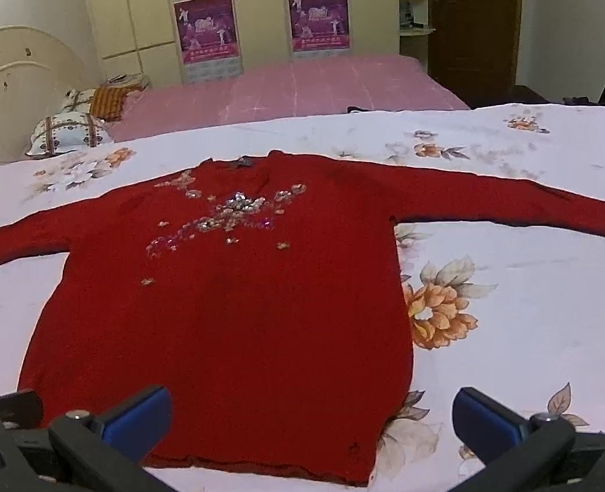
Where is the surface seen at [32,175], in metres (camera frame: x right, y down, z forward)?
(-0.603, -0.172, 0.830)

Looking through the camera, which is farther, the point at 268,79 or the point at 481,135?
the point at 268,79

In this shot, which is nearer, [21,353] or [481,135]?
[21,353]

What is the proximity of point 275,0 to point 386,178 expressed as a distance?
97.93 inches

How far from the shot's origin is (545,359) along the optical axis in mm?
352

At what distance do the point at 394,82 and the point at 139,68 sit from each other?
189.6 centimetres

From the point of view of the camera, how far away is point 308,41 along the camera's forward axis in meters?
2.749

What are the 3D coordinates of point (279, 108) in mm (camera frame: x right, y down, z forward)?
(-91, -527, 1610)

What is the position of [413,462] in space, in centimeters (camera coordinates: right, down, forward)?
(8.3, 16.0, 28.8)

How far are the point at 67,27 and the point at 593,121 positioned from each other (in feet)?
9.049

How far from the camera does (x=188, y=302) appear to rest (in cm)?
44.9

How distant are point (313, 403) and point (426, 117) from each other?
27.41 inches

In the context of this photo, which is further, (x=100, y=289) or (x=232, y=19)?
(x=232, y=19)

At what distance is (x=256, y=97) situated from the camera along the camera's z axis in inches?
69.58

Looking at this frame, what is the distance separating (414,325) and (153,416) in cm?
33.2

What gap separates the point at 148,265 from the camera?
51.2 cm

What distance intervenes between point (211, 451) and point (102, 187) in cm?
58.8

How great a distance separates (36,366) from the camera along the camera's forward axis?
15.17 inches

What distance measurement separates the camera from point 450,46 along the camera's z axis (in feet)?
10.425

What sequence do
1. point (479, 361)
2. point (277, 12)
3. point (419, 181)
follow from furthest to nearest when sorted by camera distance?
point (277, 12), point (419, 181), point (479, 361)

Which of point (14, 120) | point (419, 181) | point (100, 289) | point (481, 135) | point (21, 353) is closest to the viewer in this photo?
point (21, 353)

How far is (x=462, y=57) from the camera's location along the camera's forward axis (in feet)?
10.594

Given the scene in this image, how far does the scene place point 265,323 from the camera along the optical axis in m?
0.417
